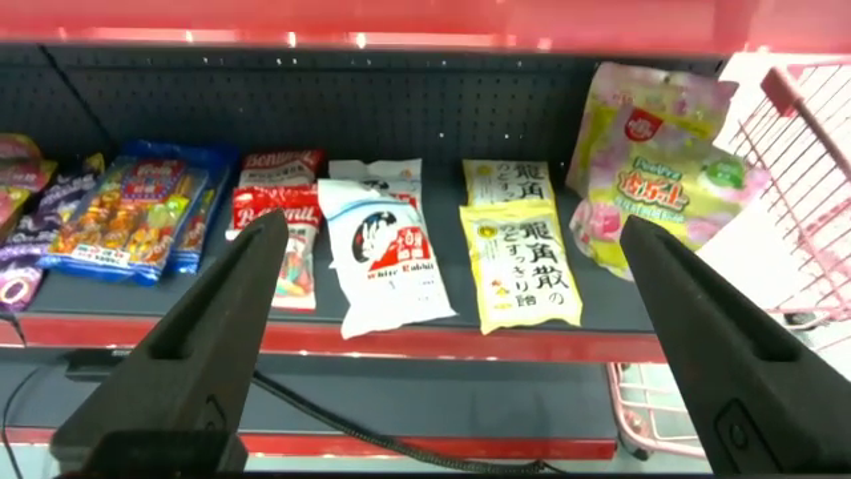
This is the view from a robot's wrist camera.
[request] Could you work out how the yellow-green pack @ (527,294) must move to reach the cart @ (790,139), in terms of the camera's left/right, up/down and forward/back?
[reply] Right by 26.2 cm, up by 15.7 cm, back by 1.2 cm
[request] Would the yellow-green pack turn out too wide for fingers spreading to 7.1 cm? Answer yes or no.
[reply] Yes
